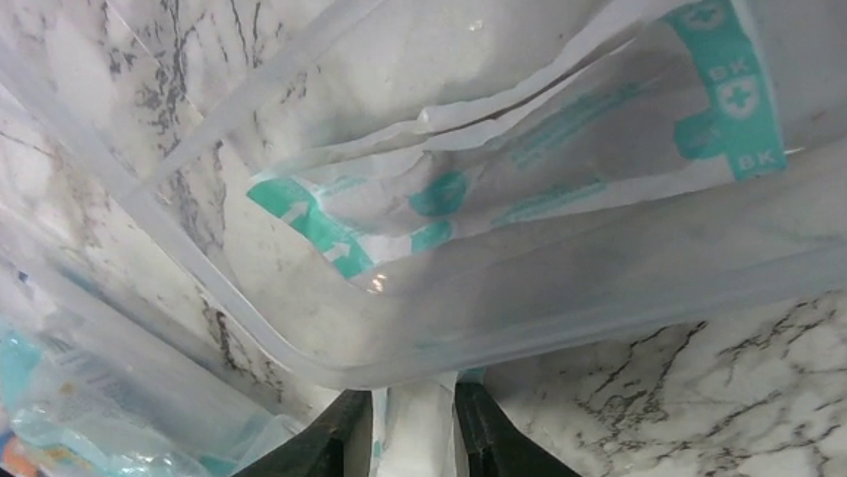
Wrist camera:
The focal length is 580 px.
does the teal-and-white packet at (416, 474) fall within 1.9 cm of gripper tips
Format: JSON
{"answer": false}
